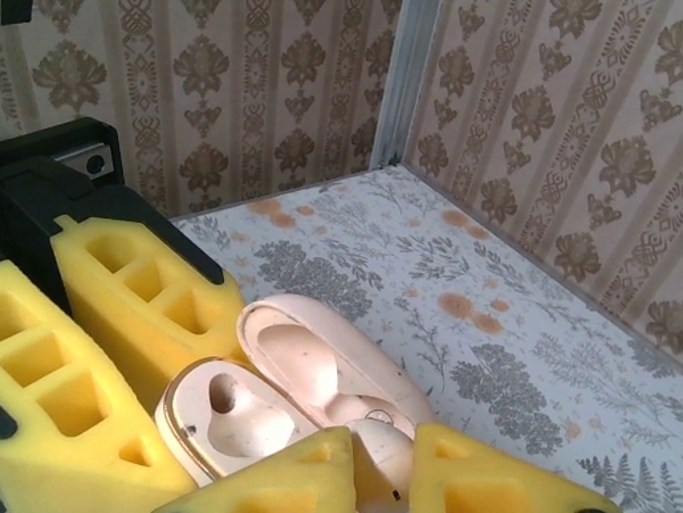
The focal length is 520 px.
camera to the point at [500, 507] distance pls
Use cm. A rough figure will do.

About 7cm.

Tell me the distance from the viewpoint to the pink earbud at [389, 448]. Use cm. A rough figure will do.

About 9cm.

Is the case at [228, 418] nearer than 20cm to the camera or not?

Yes.

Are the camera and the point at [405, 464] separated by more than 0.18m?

No.

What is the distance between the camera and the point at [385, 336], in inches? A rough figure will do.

About 21in.

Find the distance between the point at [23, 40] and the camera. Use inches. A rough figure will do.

About 20in.

